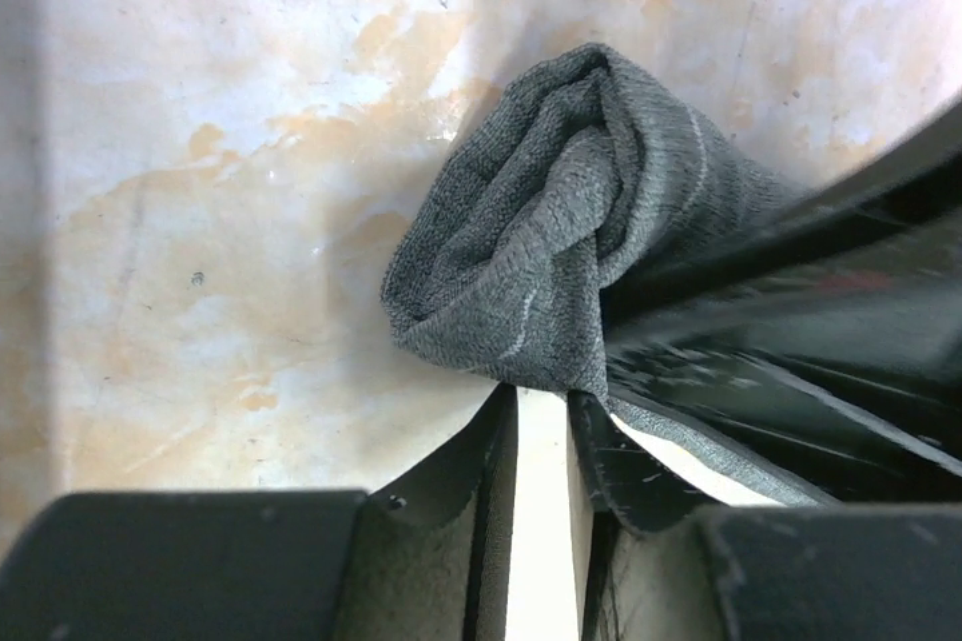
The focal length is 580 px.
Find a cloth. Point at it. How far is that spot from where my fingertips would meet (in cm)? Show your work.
Where the fingertips would meet: at (542, 395), depth ≈ 14.9 cm
Cloth: at (597, 183), depth ≈ 11.6 cm
Forward = object depth - fingertip depth = 11.6 - 14.9 = -3.3 cm
Right of the fingertips ≈ 1.1 cm
Down from the fingertips ≈ -4.7 cm
Total distance = sqrt(forward^2 + right^2 + down^2) = sqrt((-3.3)^2 + 1.1^2 + (-4.7)^2) = 5.8 cm
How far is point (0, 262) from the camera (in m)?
0.096
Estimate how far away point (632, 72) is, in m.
0.123
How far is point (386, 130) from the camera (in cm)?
12.1
